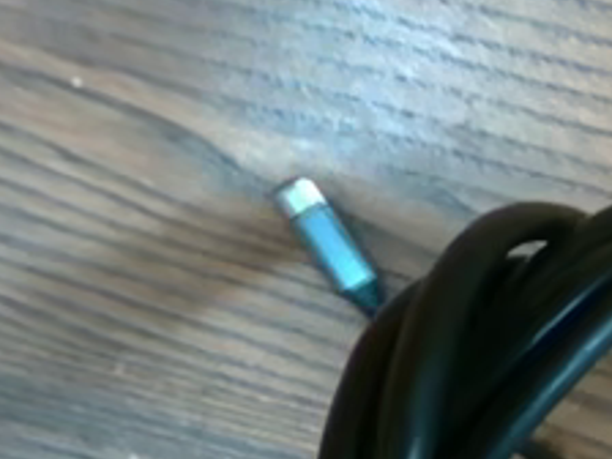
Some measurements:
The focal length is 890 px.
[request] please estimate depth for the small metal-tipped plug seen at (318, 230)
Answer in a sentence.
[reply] The estimated depth of the small metal-tipped plug seen at (318, 230) from the camera is 8.3 inches.
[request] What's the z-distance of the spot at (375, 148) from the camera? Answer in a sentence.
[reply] The depth at the spot at (375, 148) is 8.4 inches.
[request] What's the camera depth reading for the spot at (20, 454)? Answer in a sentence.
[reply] The depth at the spot at (20, 454) is 8.2 inches.
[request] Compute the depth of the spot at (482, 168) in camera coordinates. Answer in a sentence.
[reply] Relative to the camera, the spot at (482, 168) sits at a depth of 8.6 inches.
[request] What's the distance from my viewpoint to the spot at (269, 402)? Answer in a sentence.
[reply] From where the picture was taken, the spot at (269, 402) is about 8.5 inches away.
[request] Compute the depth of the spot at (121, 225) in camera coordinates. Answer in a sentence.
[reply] The spot at (121, 225) sits 8.2 inches from the camera.
